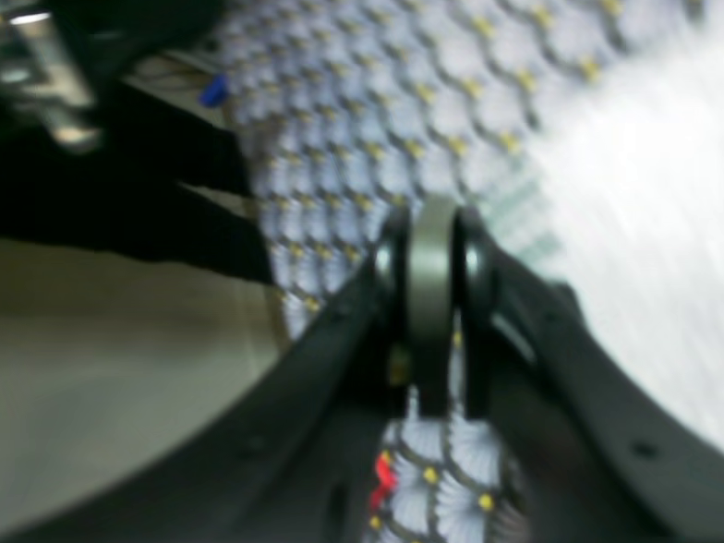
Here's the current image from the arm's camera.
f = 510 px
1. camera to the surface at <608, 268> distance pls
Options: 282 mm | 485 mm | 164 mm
164 mm
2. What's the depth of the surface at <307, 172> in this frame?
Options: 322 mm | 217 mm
322 mm
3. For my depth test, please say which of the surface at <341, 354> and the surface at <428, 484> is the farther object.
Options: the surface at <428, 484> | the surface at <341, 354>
the surface at <428, 484>
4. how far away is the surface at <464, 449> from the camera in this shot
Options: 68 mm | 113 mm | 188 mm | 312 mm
188 mm
